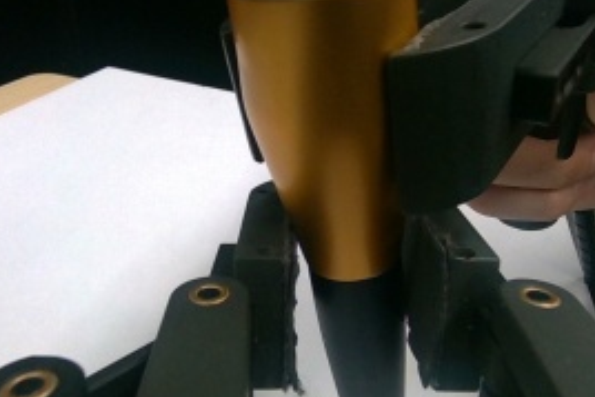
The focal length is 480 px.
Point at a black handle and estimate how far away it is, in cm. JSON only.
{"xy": [365, 367], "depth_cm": 9.4}
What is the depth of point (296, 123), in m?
0.073
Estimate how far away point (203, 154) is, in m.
0.415
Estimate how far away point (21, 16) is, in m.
1.320
